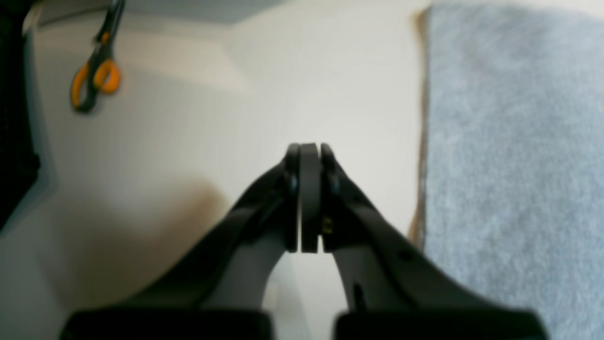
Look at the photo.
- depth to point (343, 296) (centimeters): 20
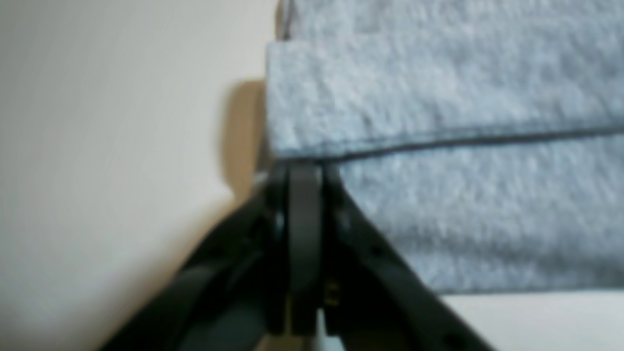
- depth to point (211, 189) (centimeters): 13
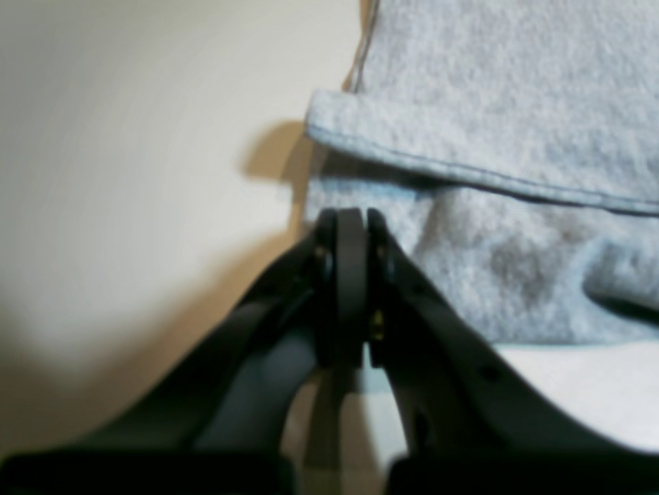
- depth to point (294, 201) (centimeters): 14
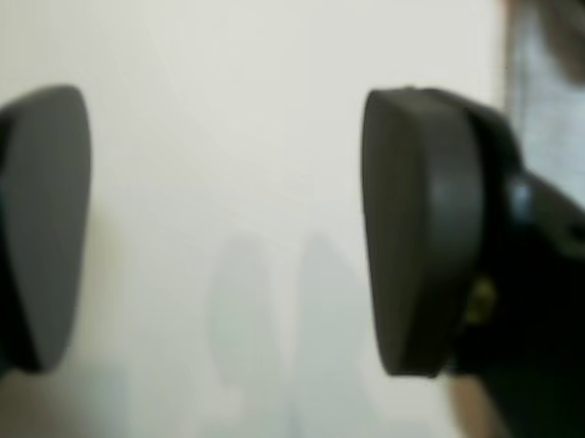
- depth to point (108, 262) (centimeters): 25
